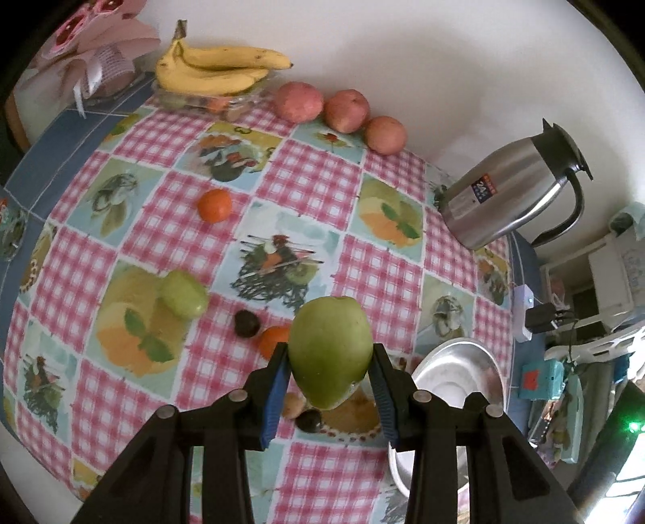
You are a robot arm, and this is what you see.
Check whether the dark fruit at (x=247, y=323) lies at a greater depth than the steel thermos jug at (x=516, y=194). (yes/no)
no

Check whether the large green fruit at (x=331, y=347) lies at a greater depth than pixel (x=283, y=243). (yes/no)
no

Check whether pixel (x=344, y=379) lies at a greater depth than pixel (x=371, y=456). (yes/no)
no

Check whether pixel (x=293, y=223) lies at a greater depth than pixel (x=293, y=127). (yes/no)
no

Check whether pixel (x=400, y=406) lies at a greater depth than pixel (x=391, y=244). (yes/no)
no

What is the true 3D distance from the dark fruit at (x=247, y=323) to the steel thermos jug at (x=516, y=194)?
about 381 mm

Distance from pixel (x=391, y=244) to the large green fruit at (x=331, y=347)?
about 250 mm

